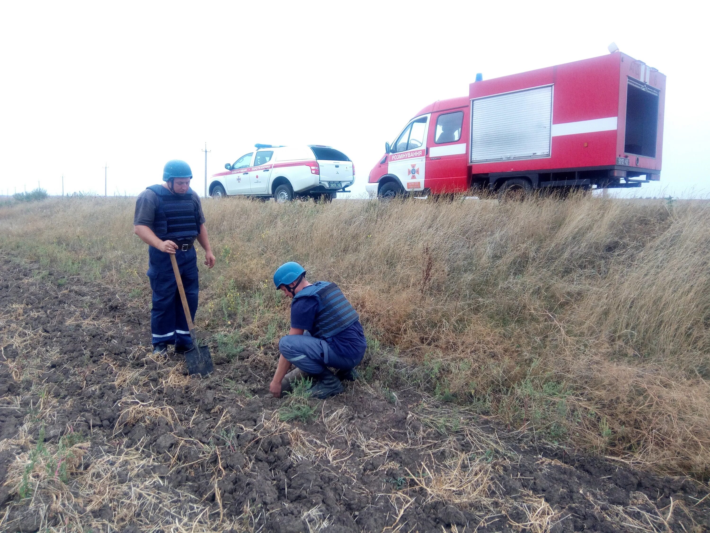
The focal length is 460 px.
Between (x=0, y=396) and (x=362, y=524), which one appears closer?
(x=362, y=524)

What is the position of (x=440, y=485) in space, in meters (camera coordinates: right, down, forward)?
(0.48, 1.24, 2.61)

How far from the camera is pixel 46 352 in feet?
14.4

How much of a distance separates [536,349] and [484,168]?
197 inches

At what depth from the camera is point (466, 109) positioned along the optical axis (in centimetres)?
877

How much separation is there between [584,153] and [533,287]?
3.51 meters

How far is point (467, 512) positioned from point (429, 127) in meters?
8.00

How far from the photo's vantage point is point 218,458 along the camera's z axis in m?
2.78

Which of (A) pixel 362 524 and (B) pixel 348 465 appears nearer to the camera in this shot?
(A) pixel 362 524

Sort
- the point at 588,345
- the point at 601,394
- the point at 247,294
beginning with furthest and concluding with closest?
1. the point at 247,294
2. the point at 588,345
3. the point at 601,394

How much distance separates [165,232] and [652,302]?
461cm

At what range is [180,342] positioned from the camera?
4523mm

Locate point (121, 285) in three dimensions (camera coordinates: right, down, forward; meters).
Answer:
(-3.57, 0.29, 7.01)

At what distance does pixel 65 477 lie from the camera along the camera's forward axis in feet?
8.06

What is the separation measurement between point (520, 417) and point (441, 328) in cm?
139

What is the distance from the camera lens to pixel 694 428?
3018 mm

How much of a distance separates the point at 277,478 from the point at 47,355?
2935mm

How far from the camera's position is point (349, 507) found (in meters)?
2.47

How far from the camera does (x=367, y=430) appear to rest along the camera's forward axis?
3178 millimetres

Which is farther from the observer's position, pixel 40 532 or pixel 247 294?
pixel 247 294

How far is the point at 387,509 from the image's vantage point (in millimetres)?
2441

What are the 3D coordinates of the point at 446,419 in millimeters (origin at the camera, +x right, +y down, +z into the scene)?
(666, 1109, 3340)

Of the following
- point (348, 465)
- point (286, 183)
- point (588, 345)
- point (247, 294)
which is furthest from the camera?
point (286, 183)
